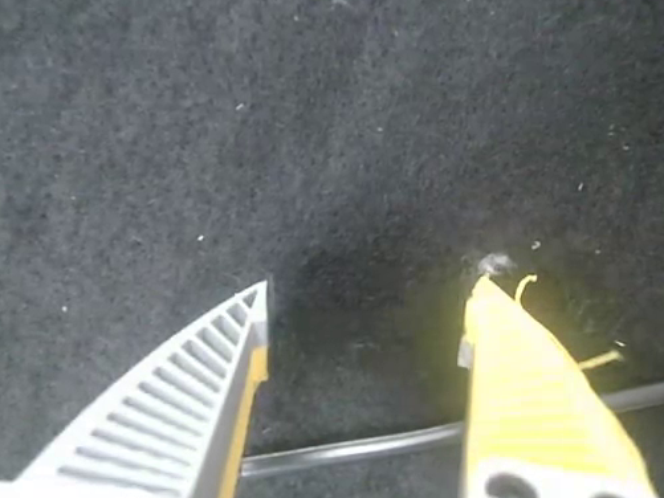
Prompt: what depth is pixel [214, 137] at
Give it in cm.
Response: 13.8 centimetres.

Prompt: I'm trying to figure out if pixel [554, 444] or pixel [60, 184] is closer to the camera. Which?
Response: Pixel [554, 444].

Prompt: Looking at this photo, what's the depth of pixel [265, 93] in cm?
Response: 13.5 centimetres.

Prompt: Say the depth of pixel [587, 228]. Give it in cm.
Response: 13.8 centimetres.

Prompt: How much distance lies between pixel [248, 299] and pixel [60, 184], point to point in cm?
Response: 5.7 centimetres.

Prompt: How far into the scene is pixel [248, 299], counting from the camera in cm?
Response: 12.1 centimetres.

